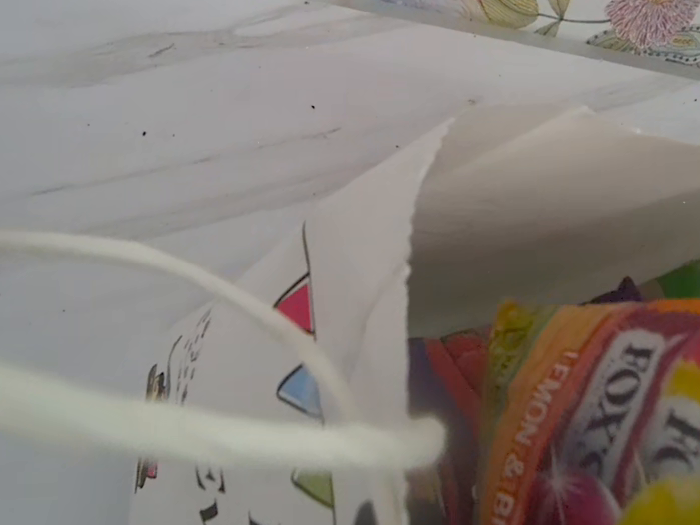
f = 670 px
The spot at <586, 352> closer than the spot at <3, 524>? Answer: yes
What's the distance from my viewpoint to the spot at <352, 60>? Answer: Looks like 51.3 cm.
What is the depth value of the spot at <453, 90>? Answer: It's 52.1 cm away.
Compute the depth of the spot at <213, 130> in camera coordinates. Answer: Around 45.3 cm.
need distance the spot at <213, 130> to the spot at <543, 469> Answer: Roughly 37.7 cm.
So is the spot at <543, 469> further from the camera than 20 cm, would you say? Answer: no
